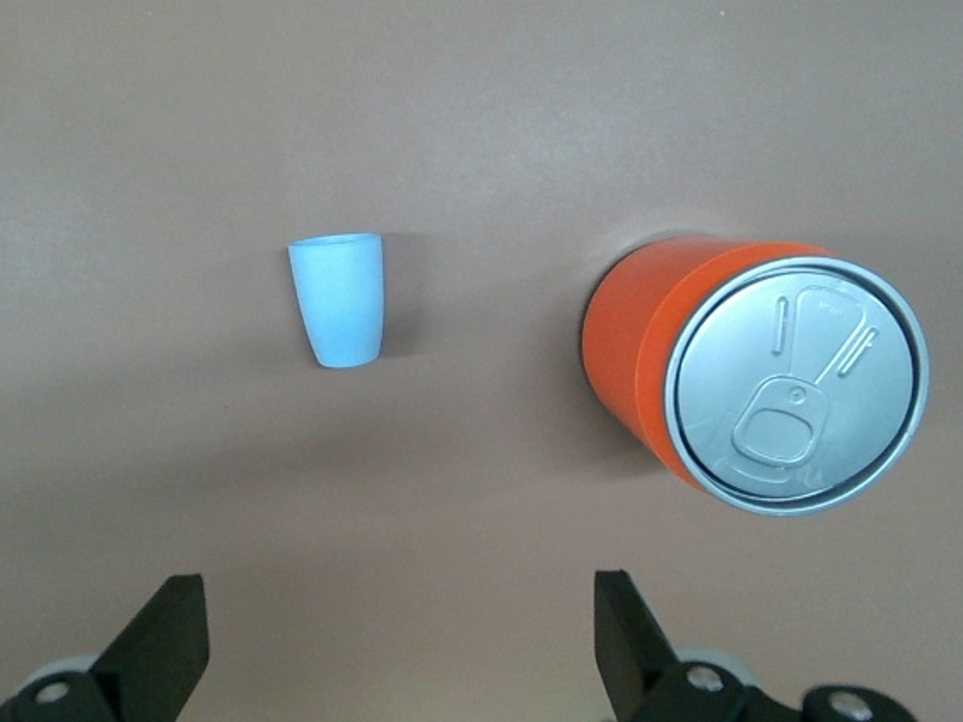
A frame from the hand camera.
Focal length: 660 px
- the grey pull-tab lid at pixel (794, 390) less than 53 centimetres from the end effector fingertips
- Yes.
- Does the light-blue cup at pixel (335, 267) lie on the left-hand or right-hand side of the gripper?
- My answer: left.
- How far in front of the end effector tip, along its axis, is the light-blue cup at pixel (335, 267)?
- 14.2 inches forward.
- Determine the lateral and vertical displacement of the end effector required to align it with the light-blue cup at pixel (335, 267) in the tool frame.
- It's 2.8 inches left and 3.0 inches up.
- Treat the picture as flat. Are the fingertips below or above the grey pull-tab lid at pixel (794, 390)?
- The fingertips appear below the grey pull-tab lid at pixel (794, 390) in the picture.
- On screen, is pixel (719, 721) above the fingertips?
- No.
